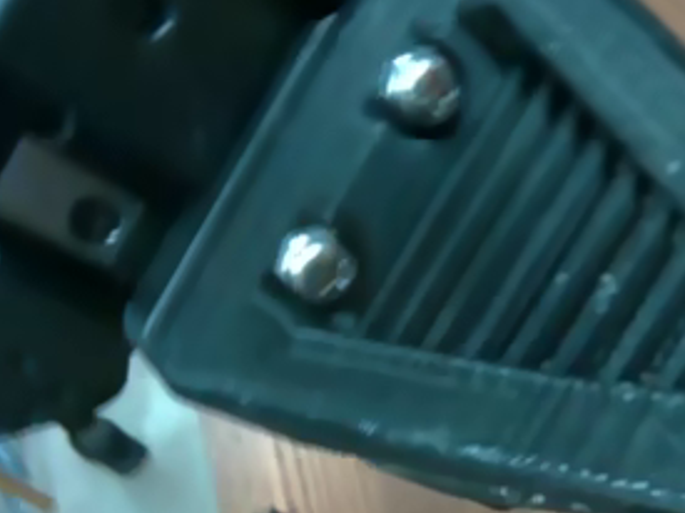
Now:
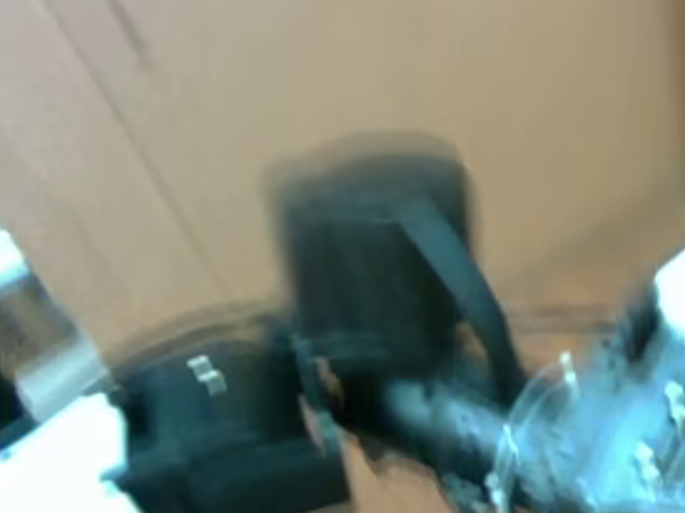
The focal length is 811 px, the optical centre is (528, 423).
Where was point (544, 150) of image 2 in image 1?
out of view
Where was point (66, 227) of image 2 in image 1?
out of view
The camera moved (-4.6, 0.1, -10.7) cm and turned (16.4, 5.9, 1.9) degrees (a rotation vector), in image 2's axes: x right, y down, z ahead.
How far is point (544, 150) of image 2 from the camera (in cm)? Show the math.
Same point in image 1: out of view, so can't triangulate
Depth by eye ~ 101.1 cm
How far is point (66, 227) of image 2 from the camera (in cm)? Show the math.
Same point in image 1: out of view, so can't triangulate
Depth by eye ~ 79.5 cm
